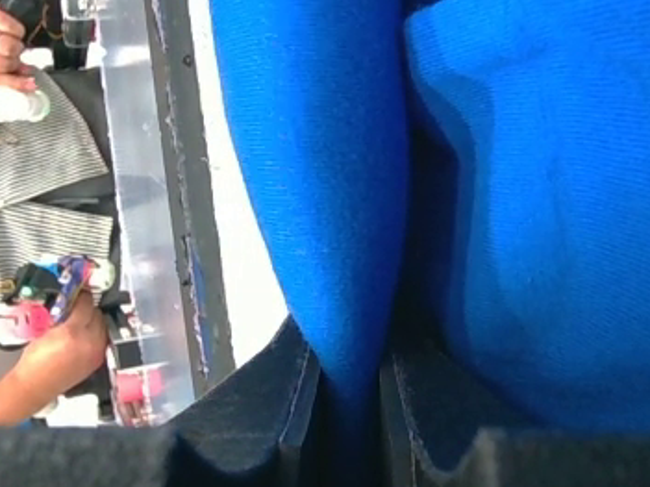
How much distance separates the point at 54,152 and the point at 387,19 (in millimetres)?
919

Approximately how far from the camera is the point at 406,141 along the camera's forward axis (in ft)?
0.357

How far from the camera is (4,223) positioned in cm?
94.2

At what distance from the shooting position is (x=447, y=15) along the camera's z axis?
0.100m

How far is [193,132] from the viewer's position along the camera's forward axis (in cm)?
34.1

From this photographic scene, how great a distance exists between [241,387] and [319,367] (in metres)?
0.013

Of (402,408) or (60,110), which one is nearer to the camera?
(402,408)

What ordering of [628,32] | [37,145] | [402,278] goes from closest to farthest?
[628,32], [402,278], [37,145]

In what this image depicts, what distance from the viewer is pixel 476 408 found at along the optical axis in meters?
0.086

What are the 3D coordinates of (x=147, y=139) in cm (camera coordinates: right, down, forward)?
(-12.2, -7.2, 50.7)

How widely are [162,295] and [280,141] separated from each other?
0.465 m

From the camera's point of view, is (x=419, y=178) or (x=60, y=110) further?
(x=60, y=110)

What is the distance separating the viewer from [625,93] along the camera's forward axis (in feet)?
0.258

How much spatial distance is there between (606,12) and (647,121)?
1.3 centimetres

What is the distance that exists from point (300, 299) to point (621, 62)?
0.174 ft

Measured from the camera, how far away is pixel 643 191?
7.9cm

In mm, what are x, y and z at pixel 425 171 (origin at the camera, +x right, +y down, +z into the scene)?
(16, -12, 116)

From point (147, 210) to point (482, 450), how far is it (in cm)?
55.3

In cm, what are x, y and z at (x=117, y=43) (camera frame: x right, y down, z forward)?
(-17.6, -17.0, 62.0)

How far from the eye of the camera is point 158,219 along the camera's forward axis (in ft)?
1.674

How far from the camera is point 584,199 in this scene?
0.088 m

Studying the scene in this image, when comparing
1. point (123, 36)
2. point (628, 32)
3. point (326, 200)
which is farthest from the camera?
point (123, 36)

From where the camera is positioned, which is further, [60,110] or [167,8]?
[60,110]
